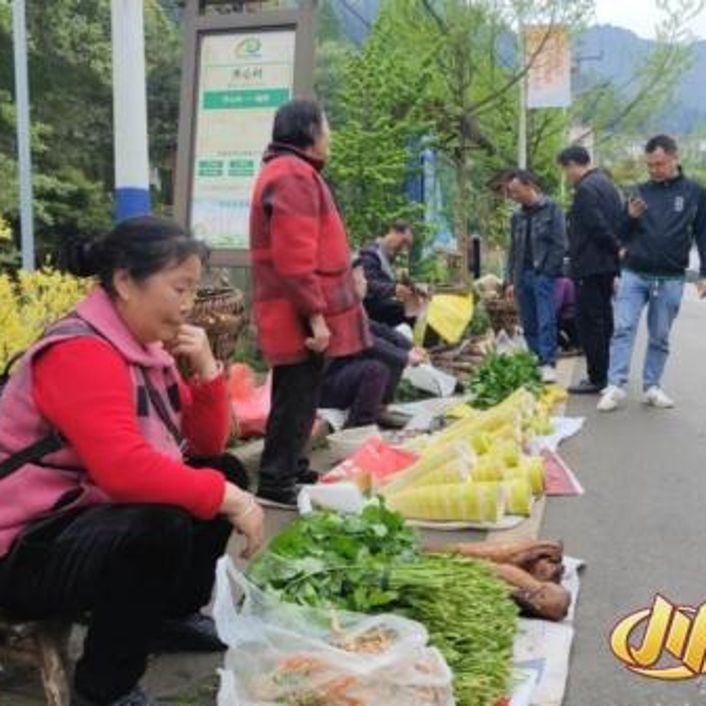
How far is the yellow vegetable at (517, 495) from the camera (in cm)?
428.9
